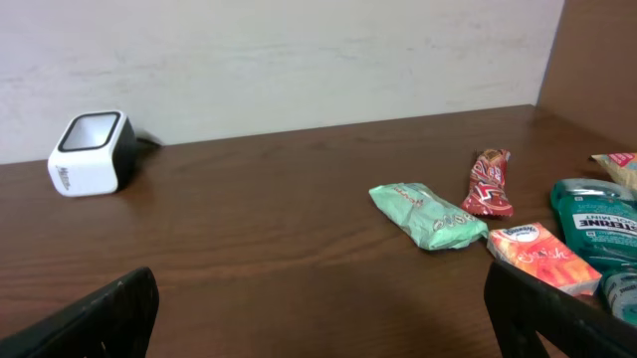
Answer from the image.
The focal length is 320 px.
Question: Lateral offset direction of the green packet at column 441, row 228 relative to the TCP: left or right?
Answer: Right

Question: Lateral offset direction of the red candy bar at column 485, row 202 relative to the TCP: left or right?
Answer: Right

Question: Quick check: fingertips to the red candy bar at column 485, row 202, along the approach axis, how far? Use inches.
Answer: 9.5 inches

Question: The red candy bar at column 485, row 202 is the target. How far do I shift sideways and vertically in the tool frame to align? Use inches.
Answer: Right by 7.3 inches and down by 4.0 inches

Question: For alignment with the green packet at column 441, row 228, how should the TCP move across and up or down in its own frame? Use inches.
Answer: Right by 4.7 inches and down by 4.0 inches

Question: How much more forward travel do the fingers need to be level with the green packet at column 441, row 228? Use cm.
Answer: 19.2 centimeters

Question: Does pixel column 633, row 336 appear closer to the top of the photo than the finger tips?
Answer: No

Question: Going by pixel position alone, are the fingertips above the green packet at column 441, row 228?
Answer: No

